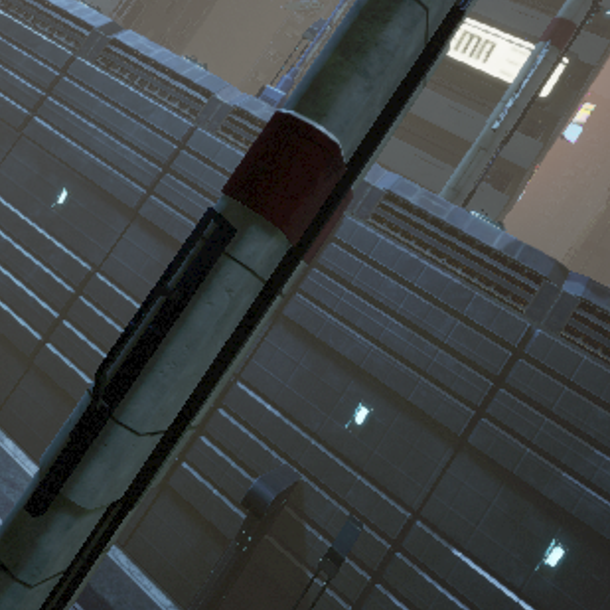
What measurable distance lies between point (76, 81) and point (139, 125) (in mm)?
3566

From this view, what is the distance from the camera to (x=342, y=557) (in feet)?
45.9

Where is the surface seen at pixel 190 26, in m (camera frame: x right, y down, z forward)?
(-9.10, -22.28, 46.82)

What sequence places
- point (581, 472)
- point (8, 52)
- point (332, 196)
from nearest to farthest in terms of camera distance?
point (332, 196) < point (581, 472) < point (8, 52)

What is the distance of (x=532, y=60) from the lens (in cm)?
2204

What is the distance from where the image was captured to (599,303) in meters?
18.8

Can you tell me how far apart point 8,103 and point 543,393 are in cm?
2024

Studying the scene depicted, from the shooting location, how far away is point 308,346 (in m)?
19.4

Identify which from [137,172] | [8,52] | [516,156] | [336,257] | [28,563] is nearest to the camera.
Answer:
[28,563]

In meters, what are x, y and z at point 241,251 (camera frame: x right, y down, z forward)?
(-0.68, -0.58, 6.50)

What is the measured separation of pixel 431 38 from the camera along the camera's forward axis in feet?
24.5

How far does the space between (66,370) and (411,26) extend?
17.0 m

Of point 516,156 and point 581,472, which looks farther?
point 516,156

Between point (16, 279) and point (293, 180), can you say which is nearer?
point (293, 180)

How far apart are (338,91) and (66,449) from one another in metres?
4.54

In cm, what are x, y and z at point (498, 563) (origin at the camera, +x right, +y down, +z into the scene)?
(463, 622, 1807)

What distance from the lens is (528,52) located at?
3034cm

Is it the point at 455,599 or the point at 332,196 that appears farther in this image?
the point at 455,599

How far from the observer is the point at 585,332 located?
18614 mm

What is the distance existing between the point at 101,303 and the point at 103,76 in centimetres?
841

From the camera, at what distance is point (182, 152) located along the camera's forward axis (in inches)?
809

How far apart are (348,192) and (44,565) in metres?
5.35

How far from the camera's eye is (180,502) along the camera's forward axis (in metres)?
19.4
